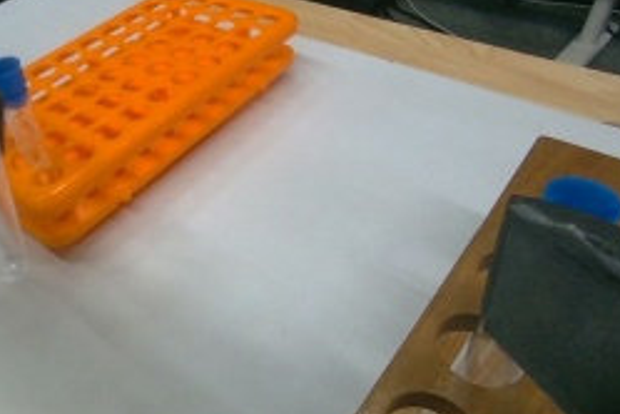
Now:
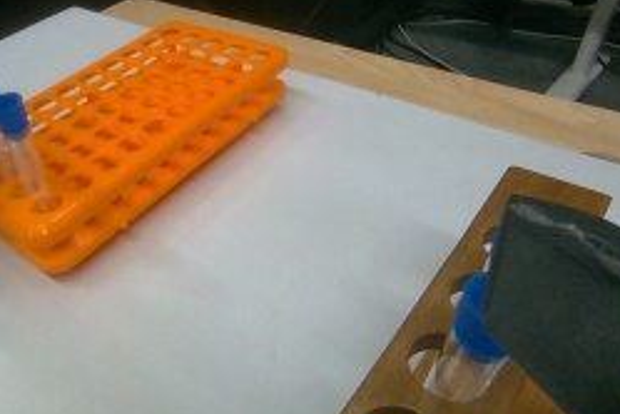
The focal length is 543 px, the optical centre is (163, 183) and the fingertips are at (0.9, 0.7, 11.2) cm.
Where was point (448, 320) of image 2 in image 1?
[479, 300]
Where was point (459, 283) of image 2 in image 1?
[487, 260]
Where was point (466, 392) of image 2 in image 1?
[500, 377]
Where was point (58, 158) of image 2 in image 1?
[58, 127]
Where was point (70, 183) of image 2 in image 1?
[71, 153]
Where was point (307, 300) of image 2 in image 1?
[319, 276]
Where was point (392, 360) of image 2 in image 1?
[419, 342]
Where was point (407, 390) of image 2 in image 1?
[435, 374]
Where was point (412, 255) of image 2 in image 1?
[431, 231]
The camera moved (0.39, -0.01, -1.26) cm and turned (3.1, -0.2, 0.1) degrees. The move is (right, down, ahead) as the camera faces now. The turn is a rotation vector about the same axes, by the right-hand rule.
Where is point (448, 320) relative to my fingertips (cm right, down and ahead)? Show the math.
Match in image 1: (479, 300)
Lens distortion: small
With the camera's turn undone = (479, 300) rotated by (-3.1, 0.2, -0.1) degrees = (486, 331)
Disparity in x = 486 - 448 = 38 px
Pixels from centre = 486 - 163 = 323 px
Depth = (focal length * move right - pixels from centre * move ahead) / disparity = (543 * 0.39 - 323 * (-1.26)) / 38 = (211.77 - (-406.98)) / 38 = 618.75 / 38 = 16.3 cm
Right of the camera = (x - centre x) * depth / focal length = (448 - 163) * 16.3 / 543 = 8.6 cm
Down from the camera = (y - centre y) * depth / focal length = (320 - 183) * 16.3 / 543 = 4.1 cm
From the fingertips = (right, down, depth) - fingertips = (8.6, 4.1, 16.3) - (0.9, 0.7, 11.2) = (7.7, 3.4, 5.1) cm
If I closed now, would that point be between the fingertips? no
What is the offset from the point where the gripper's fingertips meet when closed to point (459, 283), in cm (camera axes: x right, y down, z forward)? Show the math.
Match in image 1: (487, 260)
Lens distortion: small
With the camera's turn undone = (487, 260) rotated by (-3.1, 0.2, -0.1) degrees = (493, 290)
Disparity in x = 493 - 459 = 34 px
Pixels from centre = 493 - 163 = 330 px
Depth = (focal length * move right - pixels from centre * move ahead) / disparity = (543 * 0.39 - 330 * (-1.26)) / 34 = (211.77 - (-415.8)) / 34 = 627.57 / 34 = 18.5 cm
Right of the camera = (x - centre x) * depth / focal length = (459 - 163) * 18.5 / 543 = 10.1 cm
Down from the camera = (y - centre y) * depth / focal length = (283 - 183) * 18.5 / 543 = 3.4 cm
From the fingertips = (right, down, depth) - fingertips = (10.1, 3.4, 18.5) - (0.9, 0.7, 11.2) = (9.2, 2.7, 7.3) cm
If I closed now, would that point be between the fingertips? no
